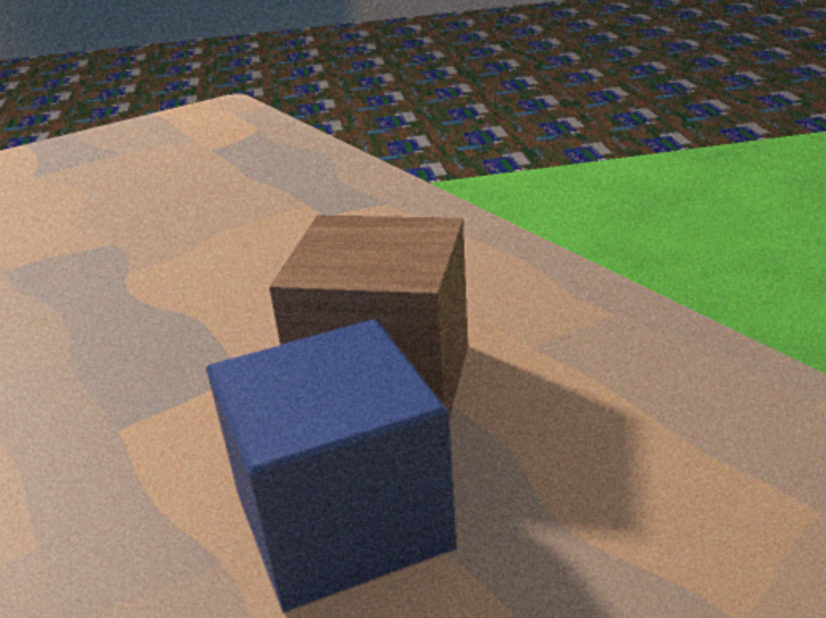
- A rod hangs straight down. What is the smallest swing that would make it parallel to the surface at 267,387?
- 90°
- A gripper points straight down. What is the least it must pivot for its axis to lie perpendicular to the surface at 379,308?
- 90°
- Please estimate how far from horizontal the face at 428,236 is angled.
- 0°
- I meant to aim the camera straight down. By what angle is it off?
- 60°
